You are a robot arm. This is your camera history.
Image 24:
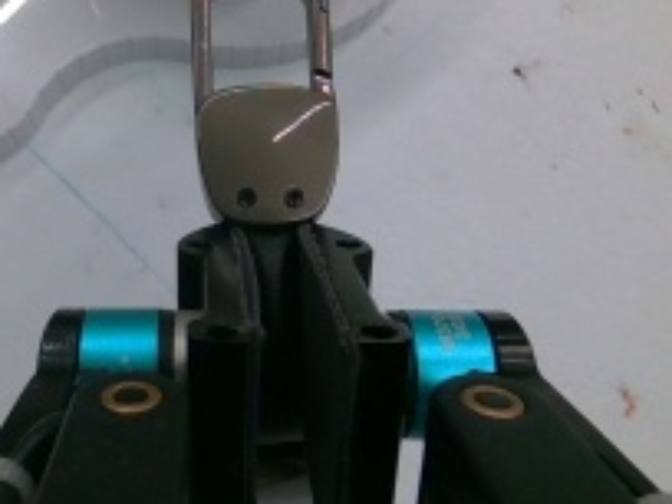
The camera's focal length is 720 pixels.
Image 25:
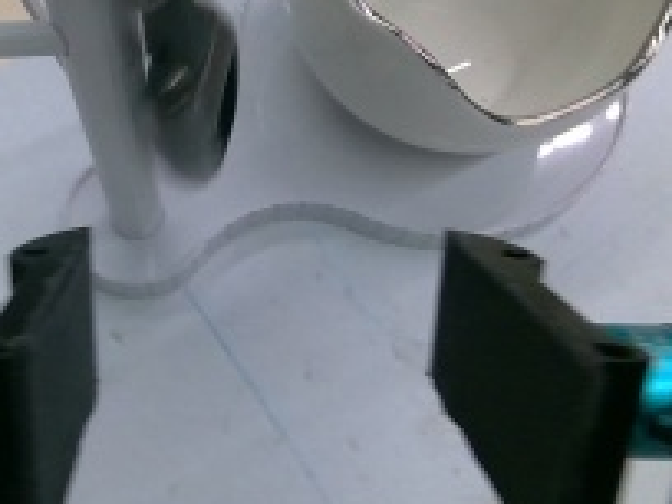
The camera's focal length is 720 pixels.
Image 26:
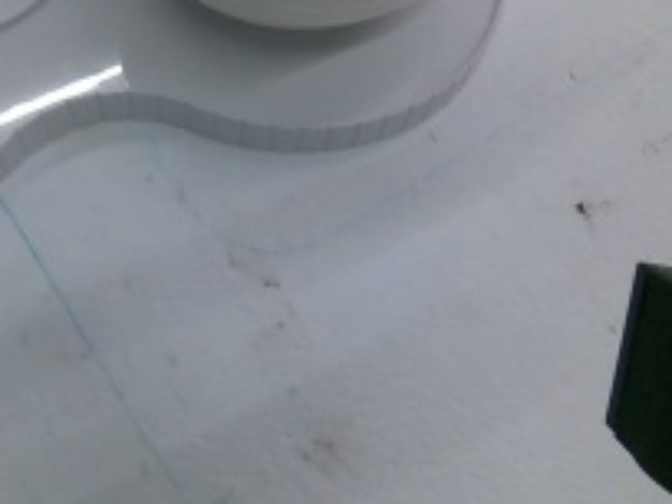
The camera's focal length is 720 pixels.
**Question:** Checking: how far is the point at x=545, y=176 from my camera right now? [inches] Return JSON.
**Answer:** {"result_in": 10.8}

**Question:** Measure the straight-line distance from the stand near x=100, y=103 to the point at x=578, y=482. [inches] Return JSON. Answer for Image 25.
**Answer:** {"result_in": 6.1}

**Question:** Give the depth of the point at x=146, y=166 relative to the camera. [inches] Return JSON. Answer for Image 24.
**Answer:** {"result_in": 10.7}

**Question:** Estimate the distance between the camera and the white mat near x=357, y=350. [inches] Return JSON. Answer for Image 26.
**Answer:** {"result_in": 9.2}

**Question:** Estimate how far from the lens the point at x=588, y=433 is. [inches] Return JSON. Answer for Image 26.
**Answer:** {"result_in": 9.4}

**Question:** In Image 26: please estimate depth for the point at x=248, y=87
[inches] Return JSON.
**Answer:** {"result_in": 9.9}

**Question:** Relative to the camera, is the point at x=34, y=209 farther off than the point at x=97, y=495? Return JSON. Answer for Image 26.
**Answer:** {"result": true}

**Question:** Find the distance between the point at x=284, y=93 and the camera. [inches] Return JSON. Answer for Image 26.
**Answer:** {"result_in": 10.0}

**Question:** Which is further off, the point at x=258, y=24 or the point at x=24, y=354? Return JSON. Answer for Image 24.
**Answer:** {"result": "point at x=258, y=24"}

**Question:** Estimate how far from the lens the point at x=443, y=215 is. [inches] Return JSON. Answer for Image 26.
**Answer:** {"result_in": 10.2}

